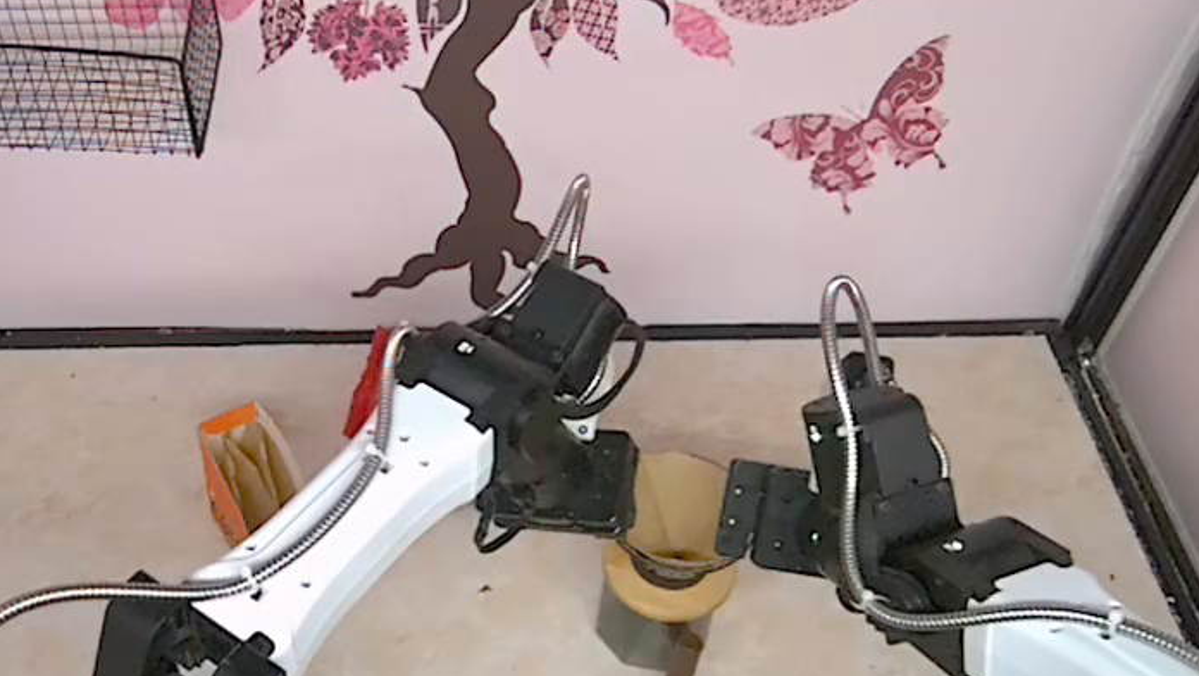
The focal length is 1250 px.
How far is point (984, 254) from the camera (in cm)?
123.8
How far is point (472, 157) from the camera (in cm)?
114.3
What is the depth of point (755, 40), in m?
1.06
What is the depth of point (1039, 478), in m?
1.14
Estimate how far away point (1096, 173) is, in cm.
118.0
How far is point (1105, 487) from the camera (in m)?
1.13
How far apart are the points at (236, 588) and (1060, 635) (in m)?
0.38
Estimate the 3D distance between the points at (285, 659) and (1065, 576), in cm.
38.1
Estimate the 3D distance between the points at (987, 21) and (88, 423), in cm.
86.6
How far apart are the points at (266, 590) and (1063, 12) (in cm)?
87.5
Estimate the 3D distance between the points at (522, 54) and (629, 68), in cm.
9.4
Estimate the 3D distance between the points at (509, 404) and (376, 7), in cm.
49.9
